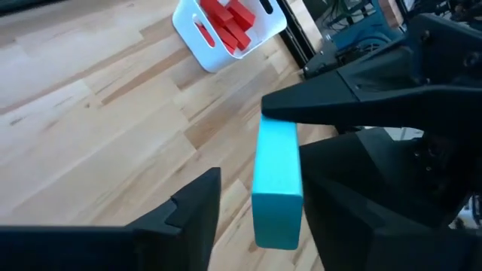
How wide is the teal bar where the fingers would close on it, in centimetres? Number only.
1.5
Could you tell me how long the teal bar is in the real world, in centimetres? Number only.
4.8
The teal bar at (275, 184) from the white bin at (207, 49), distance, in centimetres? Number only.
37.7
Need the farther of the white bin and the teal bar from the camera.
white bin
